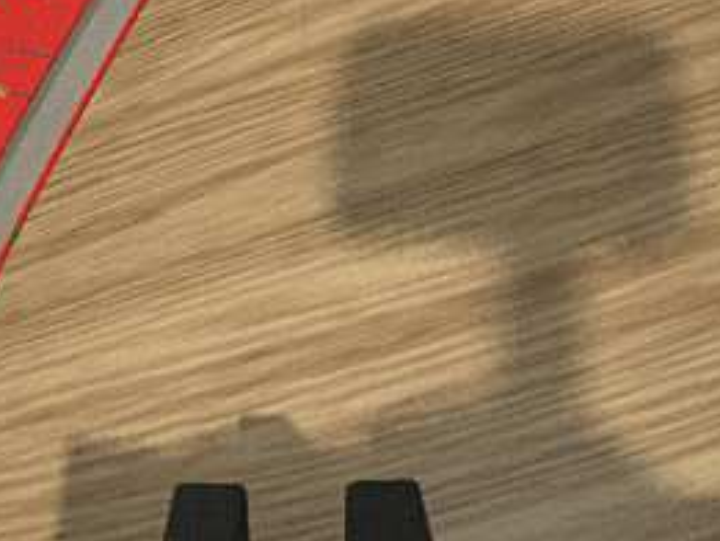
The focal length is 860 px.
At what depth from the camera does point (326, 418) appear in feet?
0.468

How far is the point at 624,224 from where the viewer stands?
14.1 cm

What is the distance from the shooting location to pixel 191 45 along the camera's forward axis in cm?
18.0

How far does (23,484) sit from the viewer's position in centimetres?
15.3

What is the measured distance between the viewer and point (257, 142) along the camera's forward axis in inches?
6.54

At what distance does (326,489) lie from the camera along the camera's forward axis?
138mm

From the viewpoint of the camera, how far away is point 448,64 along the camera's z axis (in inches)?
6.35

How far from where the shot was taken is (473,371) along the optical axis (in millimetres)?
139
